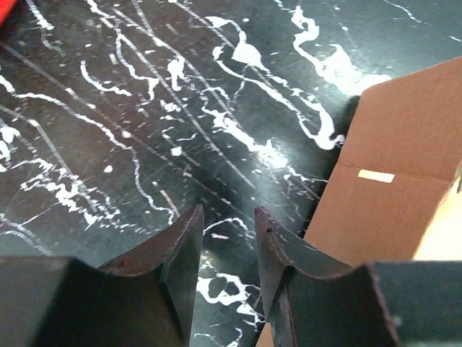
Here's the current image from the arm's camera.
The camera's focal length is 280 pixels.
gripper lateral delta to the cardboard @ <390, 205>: right: 3 in
